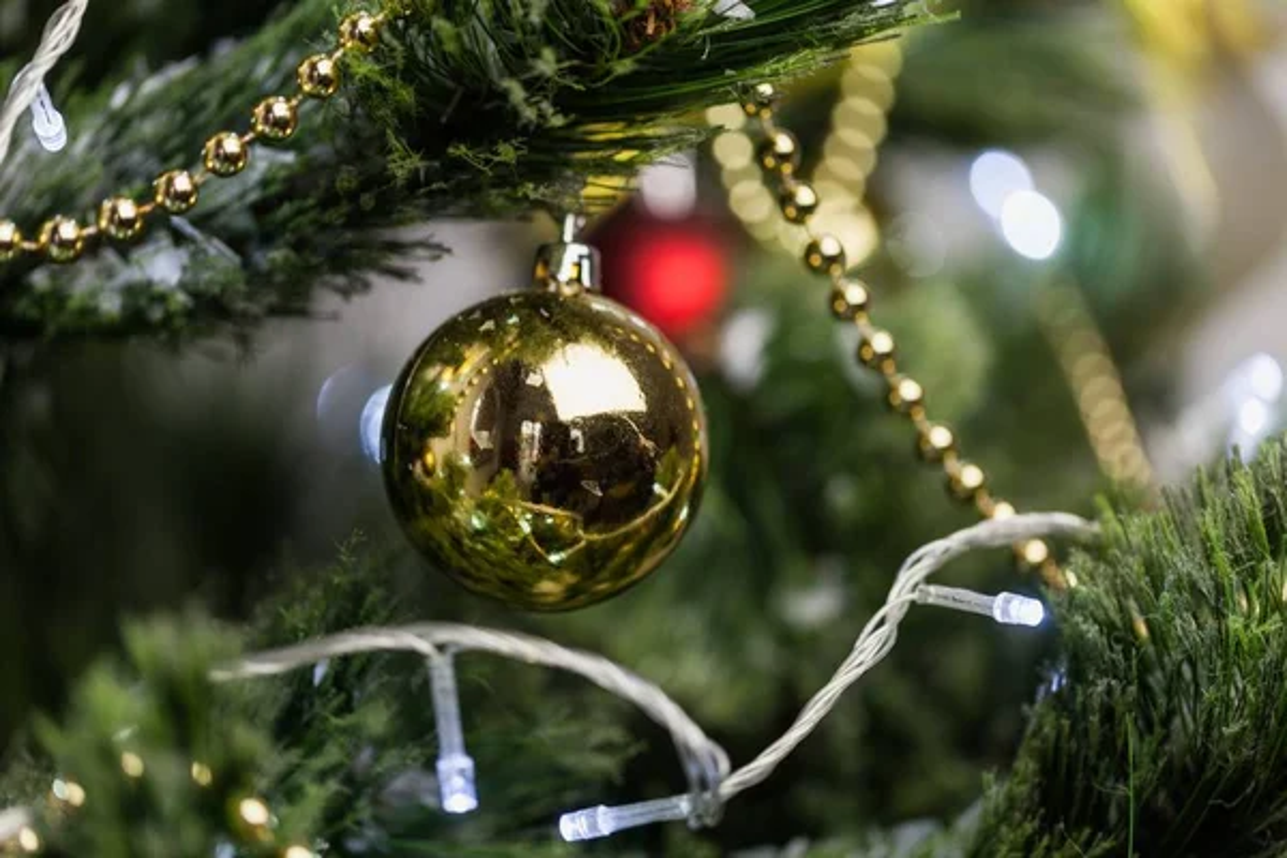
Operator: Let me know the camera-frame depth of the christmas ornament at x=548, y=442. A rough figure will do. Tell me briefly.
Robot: The christmas ornament at x=548, y=442 sits 0.36m from the camera.
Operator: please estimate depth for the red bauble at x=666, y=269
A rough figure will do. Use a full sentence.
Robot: From the viewpoint of this photo, the red bauble at x=666, y=269 is 0.58m away.
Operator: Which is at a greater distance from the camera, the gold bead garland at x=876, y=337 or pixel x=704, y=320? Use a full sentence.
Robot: Of the gold bead garland at x=876, y=337 and pixel x=704, y=320, the camera is farther from pixel x=704, y=320.
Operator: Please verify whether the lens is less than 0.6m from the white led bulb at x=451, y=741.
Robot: Yes
